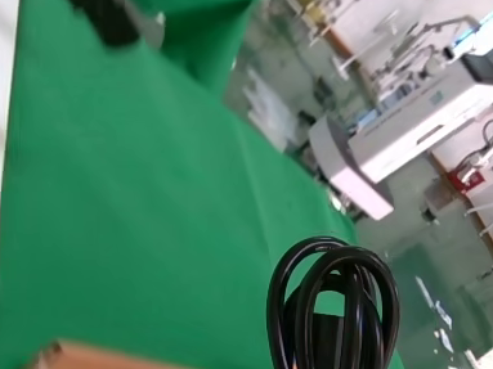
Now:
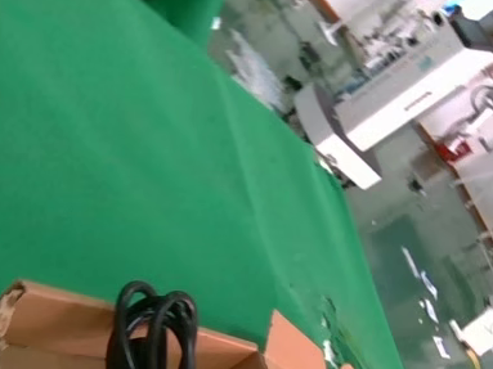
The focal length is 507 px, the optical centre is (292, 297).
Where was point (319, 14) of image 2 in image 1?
[333, 50]
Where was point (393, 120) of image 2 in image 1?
[405, 152]
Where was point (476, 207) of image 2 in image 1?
[490, 236]
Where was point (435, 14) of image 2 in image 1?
[445, 49]
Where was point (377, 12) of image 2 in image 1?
[389, 47]
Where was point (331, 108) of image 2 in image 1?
[344, 142]
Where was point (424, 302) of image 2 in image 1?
[439, 332]
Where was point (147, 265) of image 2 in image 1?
[170, 315]
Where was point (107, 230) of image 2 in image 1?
[133, 283]
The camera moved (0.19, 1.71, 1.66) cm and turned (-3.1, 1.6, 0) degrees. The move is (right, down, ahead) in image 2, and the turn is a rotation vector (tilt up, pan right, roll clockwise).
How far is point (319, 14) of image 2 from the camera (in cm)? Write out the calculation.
Match in image 1: (333, 50)
Lens distortion: small
Without the rotation = (333, 50) rotated by (3.1, -1.6, 0) degrees = (320, 16)
Shift in y = 16 - 14 = 2 px, too small to triangulate
Depth by eye ~ 482.2 cm
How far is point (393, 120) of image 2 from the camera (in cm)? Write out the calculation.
Match in image 1: (405, 152)
Lens distortion: small
Without the rotation = (405, 152) rotated by (3.1, -1.6, 0) degrees = (392, 123)
Shift in y = 123 - 120 = 3 px, too small to triangulate
Depth by eye ~ 286.3 cm
